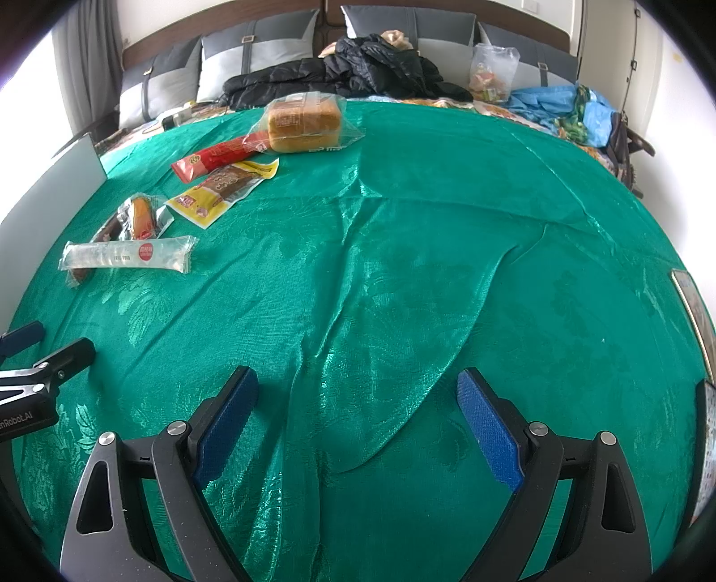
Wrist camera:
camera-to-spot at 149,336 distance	13.0cm
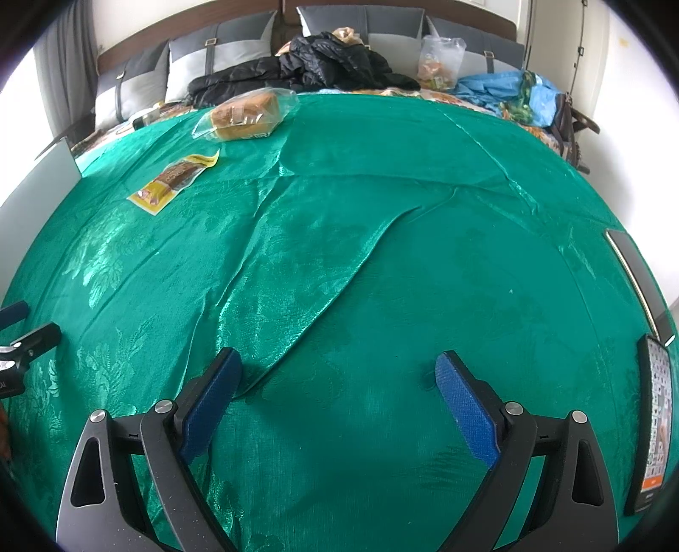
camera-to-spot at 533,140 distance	34.9cm
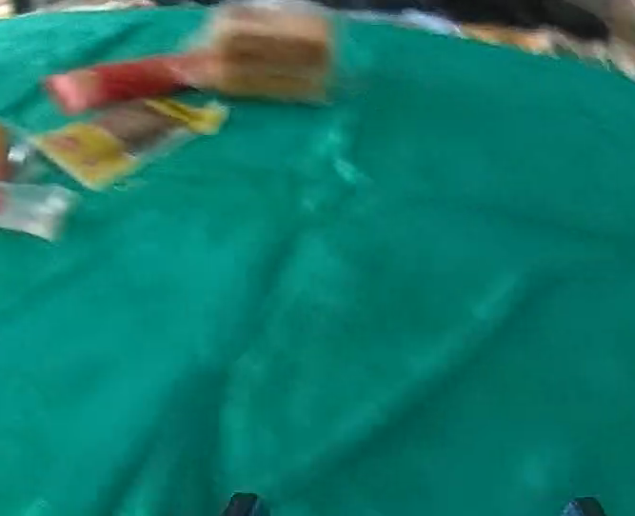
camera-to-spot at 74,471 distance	12.8cm
